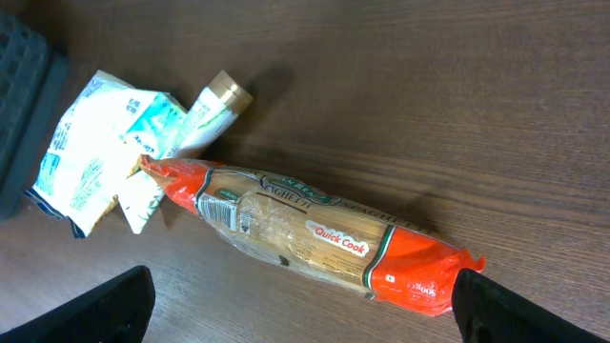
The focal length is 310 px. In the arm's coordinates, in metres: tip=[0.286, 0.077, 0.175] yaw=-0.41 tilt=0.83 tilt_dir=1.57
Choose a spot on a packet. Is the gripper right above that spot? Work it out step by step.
Packet: at (346, 244)
Where the gripper would land: (377, 278)
Gap right in the image ≈ -0.022 m
Gap up in the image ≈ 0.024 m
Image right, in the arm's axes = (cos(yaw), sin(yaw)) = (cos(-0.41), sin(-0.41)) = (0.917, -0.399)
Image up, in the arm's axes = (-sin(yaw), cos(yaw)) = (0.399, 0.917)
Move = gap right · image right + gap up · image up = -0.022 · (0.917, -0.399) + 0.024 · (0.399, 0.917) = (-0.011, 0.031) m
Target = tip + move = (0.286, 0.077) + (-0.011, 0.031) = (0.275, 0.108) m
Distance to move = √((-0.011)² + 0.031²) = 0.033 m
Lined up (within 0.02 m)? 0.033 ≥ 0.02, so no
